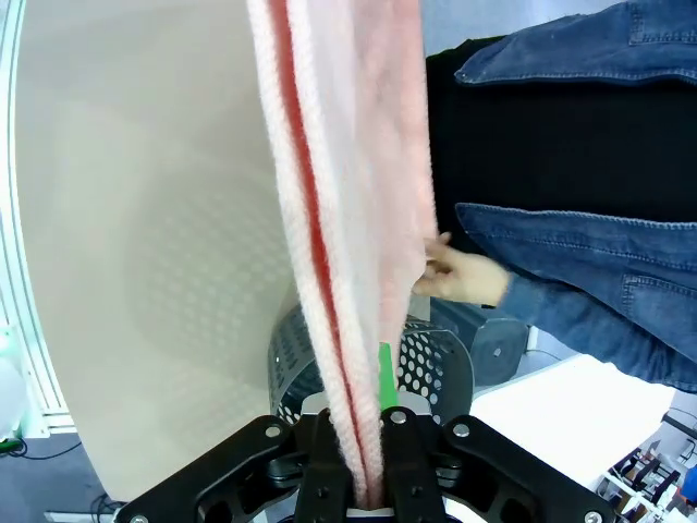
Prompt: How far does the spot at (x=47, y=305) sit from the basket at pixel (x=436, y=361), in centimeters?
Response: 53.7

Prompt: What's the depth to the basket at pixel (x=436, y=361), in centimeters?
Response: 48.9

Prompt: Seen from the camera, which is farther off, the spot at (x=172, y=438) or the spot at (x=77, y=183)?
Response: spot at (x=172, y=438)

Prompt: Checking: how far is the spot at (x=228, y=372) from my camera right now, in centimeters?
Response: 53.9

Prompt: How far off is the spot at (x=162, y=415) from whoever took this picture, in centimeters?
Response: 51.8

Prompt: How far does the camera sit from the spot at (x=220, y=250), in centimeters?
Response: 50.0

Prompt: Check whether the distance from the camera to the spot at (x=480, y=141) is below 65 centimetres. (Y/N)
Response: Y

